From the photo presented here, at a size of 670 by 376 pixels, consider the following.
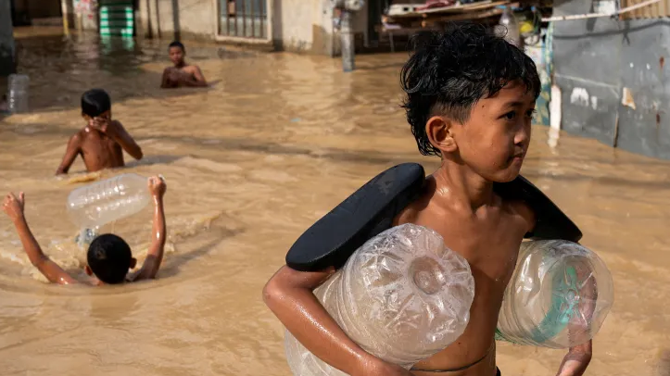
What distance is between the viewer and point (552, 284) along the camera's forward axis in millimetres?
2261

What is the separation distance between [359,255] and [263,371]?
2.17m

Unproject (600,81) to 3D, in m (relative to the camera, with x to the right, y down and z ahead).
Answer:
(2.62, -1.06, 8.39)

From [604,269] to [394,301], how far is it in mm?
771

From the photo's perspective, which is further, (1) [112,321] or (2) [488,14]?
(2) [488,14]

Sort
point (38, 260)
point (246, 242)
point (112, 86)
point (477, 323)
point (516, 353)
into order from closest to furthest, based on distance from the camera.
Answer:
point (477, 323) < point (516, 353) < point (38, 260) < point (246, 242) < point (112, 86)

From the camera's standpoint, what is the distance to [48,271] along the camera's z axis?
189 inches

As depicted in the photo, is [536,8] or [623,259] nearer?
[623,259]

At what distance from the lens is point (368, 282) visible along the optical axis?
1.83m

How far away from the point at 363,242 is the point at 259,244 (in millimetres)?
3818

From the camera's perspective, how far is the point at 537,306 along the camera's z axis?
2.27 m

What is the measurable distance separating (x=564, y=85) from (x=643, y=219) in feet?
11.2

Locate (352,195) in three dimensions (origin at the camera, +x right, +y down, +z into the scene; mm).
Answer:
(41, 19, 1964)

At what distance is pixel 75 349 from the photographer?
4.03 m

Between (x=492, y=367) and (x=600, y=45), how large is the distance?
265 inches

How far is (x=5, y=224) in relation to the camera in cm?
614

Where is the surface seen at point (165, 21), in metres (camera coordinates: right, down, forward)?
(-4.68, -4.59, 23.03)

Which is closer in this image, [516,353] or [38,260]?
[516,353]

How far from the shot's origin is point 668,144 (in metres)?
7.48

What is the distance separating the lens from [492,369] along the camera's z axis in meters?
2.22

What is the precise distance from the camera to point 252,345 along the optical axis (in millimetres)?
4125

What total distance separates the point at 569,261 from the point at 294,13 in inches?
673

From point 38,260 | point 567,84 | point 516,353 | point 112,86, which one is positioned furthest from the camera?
point 112,86
